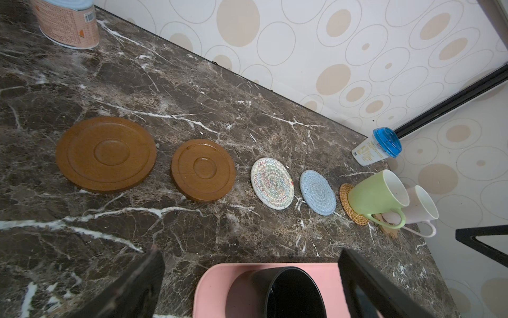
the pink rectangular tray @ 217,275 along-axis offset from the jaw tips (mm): 86
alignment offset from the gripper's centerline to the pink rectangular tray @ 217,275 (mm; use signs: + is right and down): -46, +152
